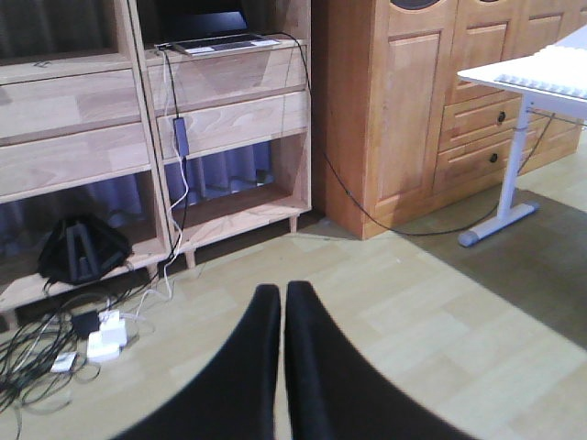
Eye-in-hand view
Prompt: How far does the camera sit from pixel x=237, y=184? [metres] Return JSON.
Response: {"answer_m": 2.10}

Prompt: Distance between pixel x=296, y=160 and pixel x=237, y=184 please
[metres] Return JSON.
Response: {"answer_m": 0.39}

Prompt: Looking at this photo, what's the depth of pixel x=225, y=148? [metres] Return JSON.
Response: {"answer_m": 1.53}

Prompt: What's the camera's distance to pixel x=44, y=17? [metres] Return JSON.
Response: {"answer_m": 1.43}

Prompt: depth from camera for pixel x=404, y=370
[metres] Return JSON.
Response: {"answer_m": 1.25}

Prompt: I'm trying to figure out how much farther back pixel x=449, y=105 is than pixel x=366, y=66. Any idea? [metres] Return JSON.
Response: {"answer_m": 0.29}

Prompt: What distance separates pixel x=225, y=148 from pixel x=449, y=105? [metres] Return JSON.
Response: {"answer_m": 0.92}

